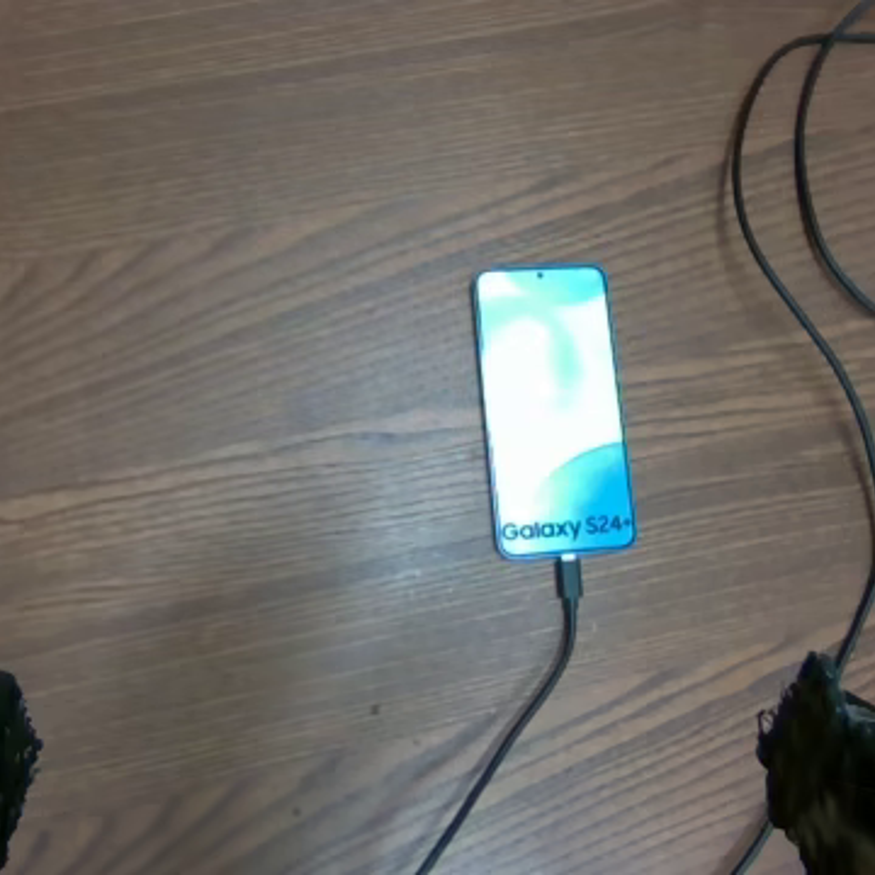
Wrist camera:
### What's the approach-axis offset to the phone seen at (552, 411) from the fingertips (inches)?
12.6 inches

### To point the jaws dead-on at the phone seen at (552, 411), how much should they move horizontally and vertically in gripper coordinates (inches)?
Right: 2.9 inches, then down: 4.0 inches

